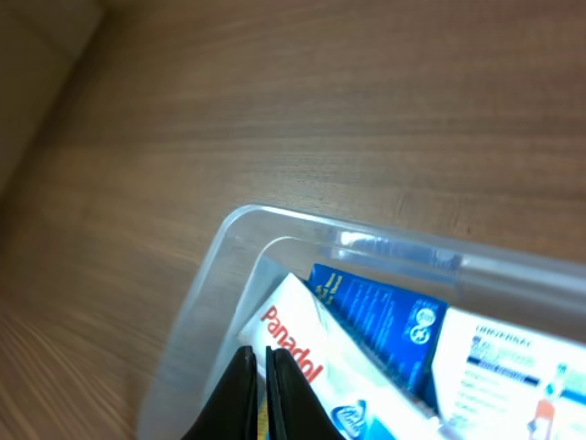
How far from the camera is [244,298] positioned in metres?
0.231

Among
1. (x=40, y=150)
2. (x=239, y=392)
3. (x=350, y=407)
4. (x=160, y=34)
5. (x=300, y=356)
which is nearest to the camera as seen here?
(x=239, y=392)

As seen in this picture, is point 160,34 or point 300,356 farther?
point 160,34

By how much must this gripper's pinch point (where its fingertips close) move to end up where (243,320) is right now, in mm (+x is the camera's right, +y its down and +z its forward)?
(-23, 24, 133)

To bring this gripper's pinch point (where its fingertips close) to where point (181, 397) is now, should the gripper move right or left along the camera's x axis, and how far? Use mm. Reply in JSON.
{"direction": "left", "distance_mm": 80}

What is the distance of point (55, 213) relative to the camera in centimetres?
50.2

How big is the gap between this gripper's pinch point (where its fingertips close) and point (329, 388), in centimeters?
10.0

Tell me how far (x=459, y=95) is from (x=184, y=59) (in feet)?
1.165

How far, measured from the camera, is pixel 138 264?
383 mm

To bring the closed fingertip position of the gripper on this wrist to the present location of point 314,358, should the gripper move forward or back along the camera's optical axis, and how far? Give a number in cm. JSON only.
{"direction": "forward", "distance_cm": 9.8}

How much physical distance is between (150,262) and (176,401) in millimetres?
134

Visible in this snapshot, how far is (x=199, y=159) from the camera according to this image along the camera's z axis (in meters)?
0.404

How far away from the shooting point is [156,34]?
57.7 cm

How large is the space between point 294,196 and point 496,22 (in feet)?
0.661

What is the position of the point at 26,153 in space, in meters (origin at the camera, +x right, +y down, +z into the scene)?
(-0.449, -0.112, 0.637)

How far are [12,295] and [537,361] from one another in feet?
1.797

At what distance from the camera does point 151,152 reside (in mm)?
451

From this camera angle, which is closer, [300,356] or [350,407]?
[350,407]

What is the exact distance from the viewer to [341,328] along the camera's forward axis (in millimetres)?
194

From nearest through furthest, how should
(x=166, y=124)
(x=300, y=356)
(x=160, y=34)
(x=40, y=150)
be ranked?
1. (x=300, y=356)
2. (x=166, y=124)
3. (x=160, y=34)
4. (x=40, y=150)

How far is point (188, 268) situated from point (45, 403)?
0.656ft

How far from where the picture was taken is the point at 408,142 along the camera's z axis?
29.8cm

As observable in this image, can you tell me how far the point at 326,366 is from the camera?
18.7 centimetres

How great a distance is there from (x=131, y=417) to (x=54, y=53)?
0.633 metres

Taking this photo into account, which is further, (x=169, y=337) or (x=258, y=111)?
(x=258, y=111)

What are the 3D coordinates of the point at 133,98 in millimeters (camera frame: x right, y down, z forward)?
(-219, -167, 529)

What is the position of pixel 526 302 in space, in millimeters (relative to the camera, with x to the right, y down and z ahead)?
(127, 45, 221)
